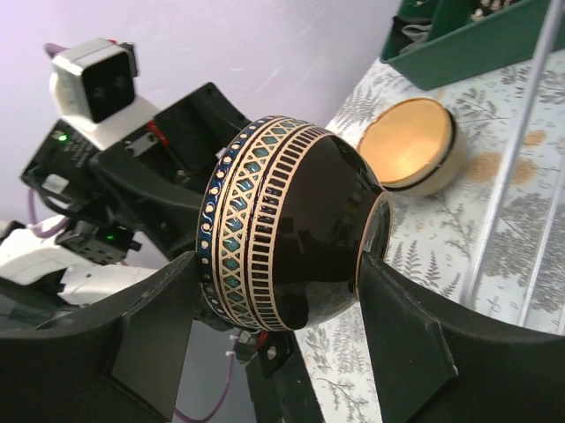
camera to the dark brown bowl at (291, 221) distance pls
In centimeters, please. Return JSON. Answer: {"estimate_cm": 13.3}
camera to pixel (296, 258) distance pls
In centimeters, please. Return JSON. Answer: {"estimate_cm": 13.4}
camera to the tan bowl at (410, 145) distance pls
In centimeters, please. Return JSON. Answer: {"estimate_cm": 38.3}
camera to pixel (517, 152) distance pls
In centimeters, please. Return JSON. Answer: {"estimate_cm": 26.4}
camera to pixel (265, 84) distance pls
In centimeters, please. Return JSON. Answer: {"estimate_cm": 69.1}
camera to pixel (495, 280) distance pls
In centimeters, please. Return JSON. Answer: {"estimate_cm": 32.3}
